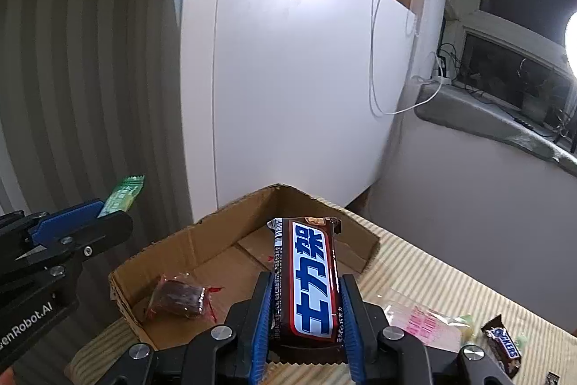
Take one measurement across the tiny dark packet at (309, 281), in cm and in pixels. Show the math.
Real span ≈ 2.5 cm
Endpoints: (273, 283), (337, 281)
Span in the image = √((337 - 273)² + (283 - 281)²) = 64 px
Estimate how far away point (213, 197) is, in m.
0.293
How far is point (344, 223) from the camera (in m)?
0.327
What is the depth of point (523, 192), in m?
0.555
